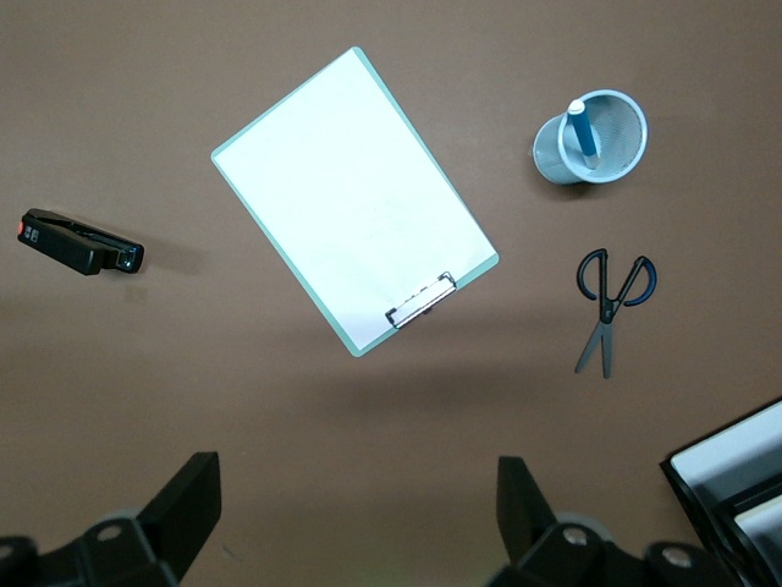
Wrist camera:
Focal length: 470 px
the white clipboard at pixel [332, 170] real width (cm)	21.9
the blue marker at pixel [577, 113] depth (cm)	45.0
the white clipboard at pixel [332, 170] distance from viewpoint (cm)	57.1
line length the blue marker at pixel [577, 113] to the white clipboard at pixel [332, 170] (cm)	27.8
